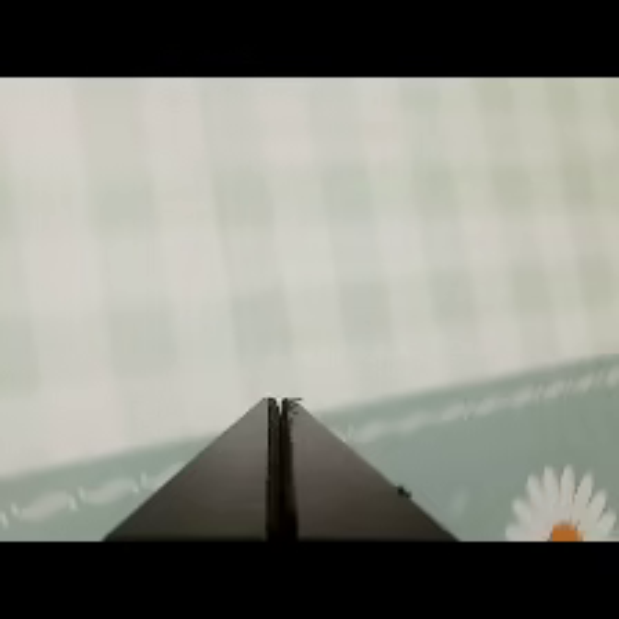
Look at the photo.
Need depth of pixel (219, 109) from the camera. [inches] Format: JSON Answer: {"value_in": 16.4}
Determine whether pixel (606, 471) is located at a distance greater than 33 inches from the camera. Format: JSON Answer: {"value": false}
How far from the camera would you say pixel (109, 239) is? [inches] Format: JSON Answer: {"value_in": 14.8}
Looking at this photo, what's the depth of pixel (352, 263)? [inches] Format: JSON Answer: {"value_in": 17.5}
Compute the depth of pixel (181, 321) in camera coordinates. [inches] Format: JSON Answer: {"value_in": 15.3}
Tell me the distance between the camera and pixel (29, 482). [inches] Format: JSON Answer: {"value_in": 13.5}
Give the depth of pixel (189, 136) relative to the camera. [inches] Format: JSON Answer: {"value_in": 16.0}
